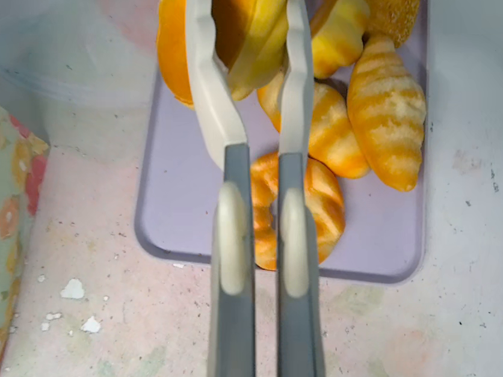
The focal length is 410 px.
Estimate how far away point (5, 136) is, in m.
0.322
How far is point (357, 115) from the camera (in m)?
0.360
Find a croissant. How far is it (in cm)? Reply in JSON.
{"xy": [384, 115], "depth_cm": 34.8}
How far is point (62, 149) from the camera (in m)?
0.401
